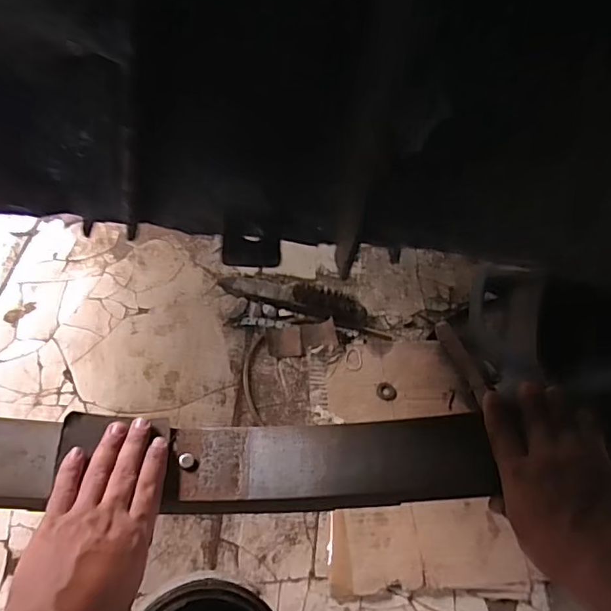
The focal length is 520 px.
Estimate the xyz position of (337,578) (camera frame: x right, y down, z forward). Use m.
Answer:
(0.038, 0.321, 0.616)

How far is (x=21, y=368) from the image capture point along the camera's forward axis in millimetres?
773

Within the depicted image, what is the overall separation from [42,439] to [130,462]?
0.076 metres

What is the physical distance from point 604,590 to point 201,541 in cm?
48.1

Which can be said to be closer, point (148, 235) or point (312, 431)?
point (312, 431)

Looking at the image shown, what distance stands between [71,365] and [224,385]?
230mm

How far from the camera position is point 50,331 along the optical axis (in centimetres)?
80.4

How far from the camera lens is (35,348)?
2.593ft

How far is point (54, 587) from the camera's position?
32.8cm

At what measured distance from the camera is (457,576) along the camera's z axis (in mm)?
630

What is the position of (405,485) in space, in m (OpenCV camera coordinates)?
(0.082, 0.148, 0.429)

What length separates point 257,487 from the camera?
1.414 ft

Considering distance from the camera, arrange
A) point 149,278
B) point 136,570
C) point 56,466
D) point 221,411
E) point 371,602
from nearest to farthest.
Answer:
point 136,570 < point 56,466 < point 371,602 < point 221,411 < point 149,278

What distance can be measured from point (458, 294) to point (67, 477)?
649 mm

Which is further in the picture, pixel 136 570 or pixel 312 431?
pixel 312 431

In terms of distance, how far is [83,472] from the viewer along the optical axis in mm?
410

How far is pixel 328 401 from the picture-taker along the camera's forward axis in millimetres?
746

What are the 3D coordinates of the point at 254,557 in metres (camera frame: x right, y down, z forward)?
(-0.061, 0.304, 0.634)

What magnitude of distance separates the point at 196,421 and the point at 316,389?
0.174m

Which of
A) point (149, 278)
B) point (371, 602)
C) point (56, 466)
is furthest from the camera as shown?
point (149, 278)

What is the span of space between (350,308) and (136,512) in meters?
0.473

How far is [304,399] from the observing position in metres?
0.758

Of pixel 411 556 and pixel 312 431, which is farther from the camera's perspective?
pixel 411 556
